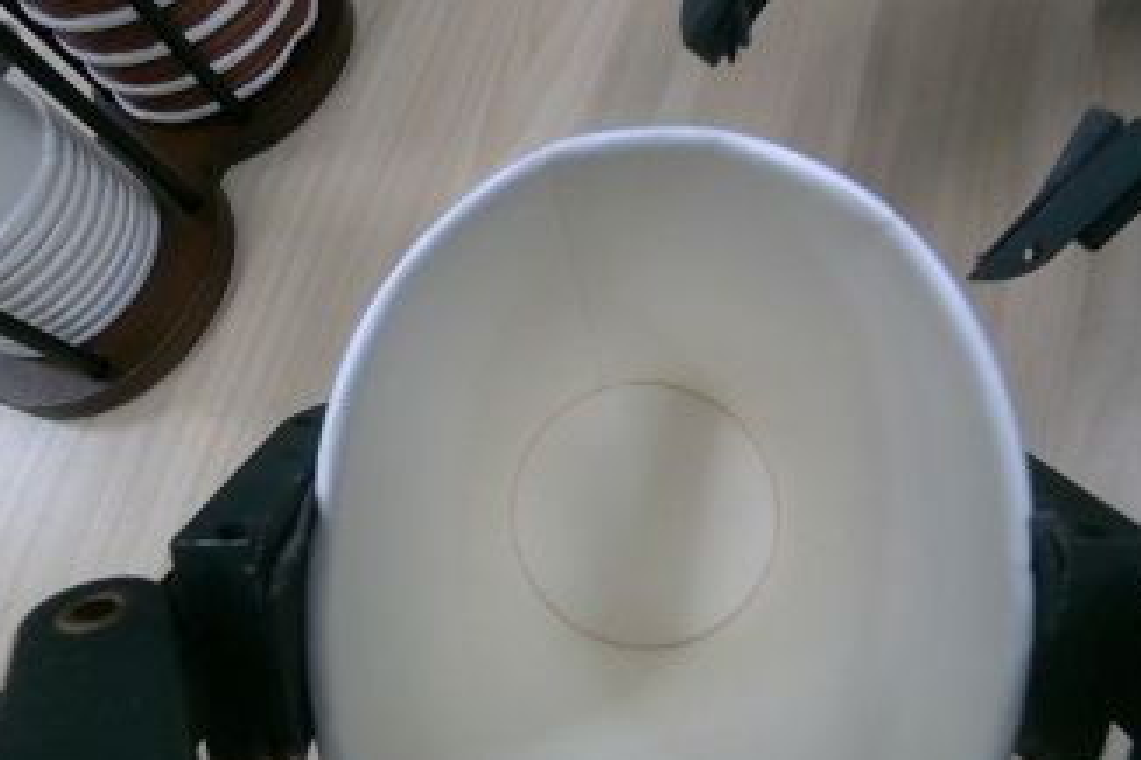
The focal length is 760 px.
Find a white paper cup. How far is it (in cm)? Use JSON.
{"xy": [677, 495], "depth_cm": 11.5}
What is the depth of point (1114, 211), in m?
0.143
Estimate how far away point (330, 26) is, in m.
0.278
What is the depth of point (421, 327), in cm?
8.2
